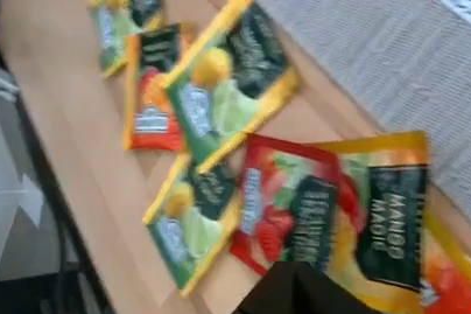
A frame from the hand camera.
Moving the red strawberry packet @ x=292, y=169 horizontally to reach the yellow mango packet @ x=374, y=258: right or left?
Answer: Right
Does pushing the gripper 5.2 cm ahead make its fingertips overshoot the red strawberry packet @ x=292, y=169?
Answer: No
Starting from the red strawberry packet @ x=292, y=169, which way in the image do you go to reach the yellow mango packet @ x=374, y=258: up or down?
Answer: Down
